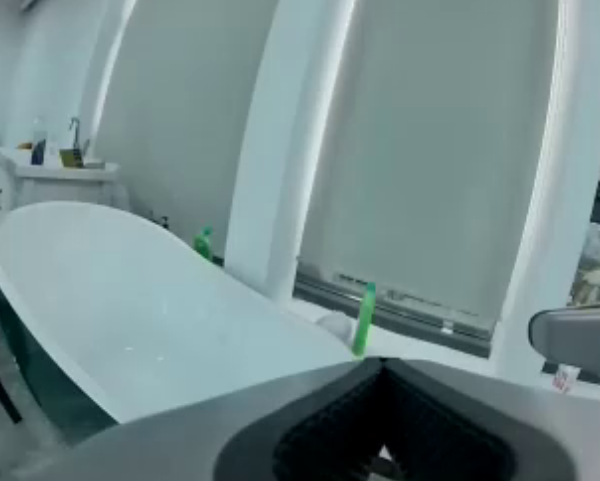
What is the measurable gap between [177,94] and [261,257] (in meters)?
1.012

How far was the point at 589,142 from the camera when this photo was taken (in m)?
0.489

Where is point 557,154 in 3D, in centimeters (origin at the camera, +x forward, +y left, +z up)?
(58.5, -67.2, 22.7)

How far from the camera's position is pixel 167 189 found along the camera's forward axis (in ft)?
4.931

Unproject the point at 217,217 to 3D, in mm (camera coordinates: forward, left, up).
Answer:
(1347, 365, 98)

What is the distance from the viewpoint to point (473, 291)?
84.1 centimetres

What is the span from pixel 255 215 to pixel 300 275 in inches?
16.02

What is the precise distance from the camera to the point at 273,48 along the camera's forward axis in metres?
0.940

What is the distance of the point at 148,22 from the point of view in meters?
1.575

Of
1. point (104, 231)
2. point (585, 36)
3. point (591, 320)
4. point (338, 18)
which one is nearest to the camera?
point (591, 320)

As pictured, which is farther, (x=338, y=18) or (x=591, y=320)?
(x=338, y=18)

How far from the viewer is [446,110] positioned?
0.819 metres

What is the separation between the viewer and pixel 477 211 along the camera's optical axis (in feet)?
2.652

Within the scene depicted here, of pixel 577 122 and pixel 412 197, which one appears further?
pixel 412 197

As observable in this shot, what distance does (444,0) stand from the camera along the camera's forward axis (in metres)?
0.764

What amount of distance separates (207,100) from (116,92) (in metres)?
0.907

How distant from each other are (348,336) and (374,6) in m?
1.188

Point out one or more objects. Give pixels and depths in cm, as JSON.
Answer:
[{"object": "tub", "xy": [120, 309], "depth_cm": 111.4}]
